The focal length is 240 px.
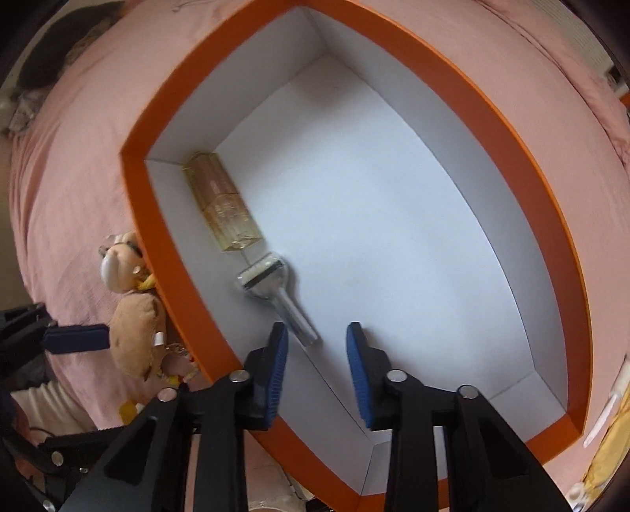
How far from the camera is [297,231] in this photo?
13.1cm

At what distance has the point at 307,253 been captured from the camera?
13.0 centimetres

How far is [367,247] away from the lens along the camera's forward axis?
12.7 centimetres

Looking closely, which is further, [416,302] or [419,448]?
[416,302]

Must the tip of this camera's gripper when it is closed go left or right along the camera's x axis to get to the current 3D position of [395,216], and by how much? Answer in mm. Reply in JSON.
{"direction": "right", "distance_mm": 43}

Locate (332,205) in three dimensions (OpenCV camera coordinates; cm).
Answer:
(1.0, -3.4, 12.9)

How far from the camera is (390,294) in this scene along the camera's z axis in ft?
0.41

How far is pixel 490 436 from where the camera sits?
4.5 centimetres

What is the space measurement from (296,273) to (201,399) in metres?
0.08

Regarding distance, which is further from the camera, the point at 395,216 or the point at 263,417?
the point at 395,216

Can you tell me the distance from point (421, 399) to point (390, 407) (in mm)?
11

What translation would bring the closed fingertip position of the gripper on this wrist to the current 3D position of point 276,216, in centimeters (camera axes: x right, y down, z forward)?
(-2.3, -6.5, 0.4)

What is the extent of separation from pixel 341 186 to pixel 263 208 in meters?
0.05

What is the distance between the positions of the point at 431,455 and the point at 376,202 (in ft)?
0.39

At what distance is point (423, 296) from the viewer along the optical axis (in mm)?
122

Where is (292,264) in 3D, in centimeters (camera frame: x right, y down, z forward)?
(-1.2, -0.2, 13.1)

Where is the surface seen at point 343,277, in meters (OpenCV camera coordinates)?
(0.015, 0.005, 0.127)

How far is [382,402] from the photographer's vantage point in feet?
0.23

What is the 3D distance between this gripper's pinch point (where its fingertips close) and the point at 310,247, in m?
0.05

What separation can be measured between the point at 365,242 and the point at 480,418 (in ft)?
0.33

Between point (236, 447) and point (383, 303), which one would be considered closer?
point (236, 447)

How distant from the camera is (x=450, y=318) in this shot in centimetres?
11.9

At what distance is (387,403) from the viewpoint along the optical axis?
0.228 ft

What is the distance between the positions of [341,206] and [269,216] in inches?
1.59
